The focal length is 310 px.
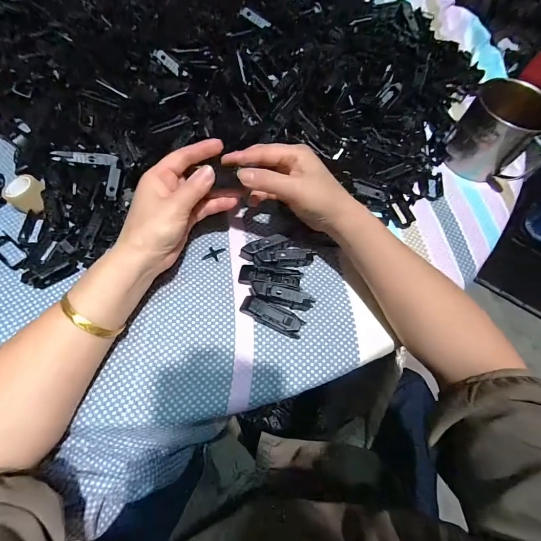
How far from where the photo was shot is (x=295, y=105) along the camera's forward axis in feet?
1.316

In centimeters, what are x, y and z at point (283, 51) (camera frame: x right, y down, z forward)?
(1.7, -30.3, 42.7)

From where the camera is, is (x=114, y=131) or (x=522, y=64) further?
(x=522, y=64)

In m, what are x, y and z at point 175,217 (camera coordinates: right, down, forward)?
(-0.080, -0.044, 0.260)

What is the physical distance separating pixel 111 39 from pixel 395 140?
40.4cm

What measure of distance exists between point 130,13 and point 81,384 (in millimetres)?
471

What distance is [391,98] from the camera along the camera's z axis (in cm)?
43.0

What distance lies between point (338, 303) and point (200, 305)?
147mm

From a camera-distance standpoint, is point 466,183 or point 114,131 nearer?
point 114,131

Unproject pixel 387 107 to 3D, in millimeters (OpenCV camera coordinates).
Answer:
(161, -224, 424)

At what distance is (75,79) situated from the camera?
0.405 m

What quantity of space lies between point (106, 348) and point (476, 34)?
0.811m

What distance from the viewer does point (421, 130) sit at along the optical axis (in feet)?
1.479

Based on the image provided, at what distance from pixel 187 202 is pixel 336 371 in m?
0.211

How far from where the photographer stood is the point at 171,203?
258mm

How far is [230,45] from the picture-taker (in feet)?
1.336

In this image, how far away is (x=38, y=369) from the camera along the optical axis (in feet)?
0.823

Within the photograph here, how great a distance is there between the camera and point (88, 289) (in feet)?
0.815

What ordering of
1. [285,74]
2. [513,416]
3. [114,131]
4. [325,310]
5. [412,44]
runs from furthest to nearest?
[412,44], [285,74], [114,131], [325,310], [513,416]

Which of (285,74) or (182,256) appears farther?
(285,74)

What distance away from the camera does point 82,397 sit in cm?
27.2

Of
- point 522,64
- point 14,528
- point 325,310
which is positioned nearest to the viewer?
point 14,528

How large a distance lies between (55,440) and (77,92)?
1.329ft
